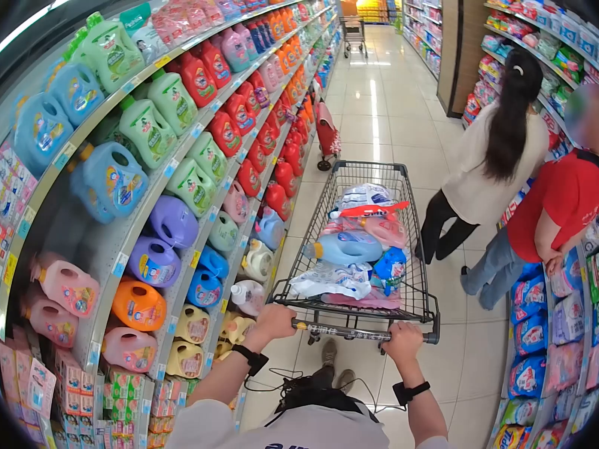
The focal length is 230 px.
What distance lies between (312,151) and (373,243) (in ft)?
5.649

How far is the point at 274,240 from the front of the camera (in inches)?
63.57

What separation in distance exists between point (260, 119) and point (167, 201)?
875 mm

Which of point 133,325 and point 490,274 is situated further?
point 490,274

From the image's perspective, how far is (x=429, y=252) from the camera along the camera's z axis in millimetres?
1395

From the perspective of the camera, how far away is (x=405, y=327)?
1.635 feet

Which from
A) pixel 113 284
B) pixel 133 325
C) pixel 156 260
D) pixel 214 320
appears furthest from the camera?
pixel 214 320

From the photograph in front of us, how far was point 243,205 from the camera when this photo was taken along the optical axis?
135.1 cm

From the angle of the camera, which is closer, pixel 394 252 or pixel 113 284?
pixel 113 284

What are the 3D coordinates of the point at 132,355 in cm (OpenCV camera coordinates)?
(-60.7, 48.4, 57.0)

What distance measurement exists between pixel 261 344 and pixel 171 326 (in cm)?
51.1

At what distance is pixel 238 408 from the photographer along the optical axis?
1.130 m

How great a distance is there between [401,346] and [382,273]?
454mm

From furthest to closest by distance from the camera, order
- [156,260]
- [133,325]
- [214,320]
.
[214,320]
[156,260]
[133,325]

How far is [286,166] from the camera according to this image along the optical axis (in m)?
1.720

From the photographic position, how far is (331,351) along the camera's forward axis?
1.284 meters

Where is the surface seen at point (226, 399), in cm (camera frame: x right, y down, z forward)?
(-14.8, 35.4, 34.6)

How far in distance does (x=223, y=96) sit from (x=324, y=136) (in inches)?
40.29

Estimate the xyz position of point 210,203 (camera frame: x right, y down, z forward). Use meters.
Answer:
(-0.415, -0.097, 1.010)

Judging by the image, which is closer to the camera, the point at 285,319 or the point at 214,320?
the point at 285,319

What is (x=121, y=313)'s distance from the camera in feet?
1.813

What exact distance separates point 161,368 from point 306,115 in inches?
94.29

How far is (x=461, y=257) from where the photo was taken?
1.481 metres
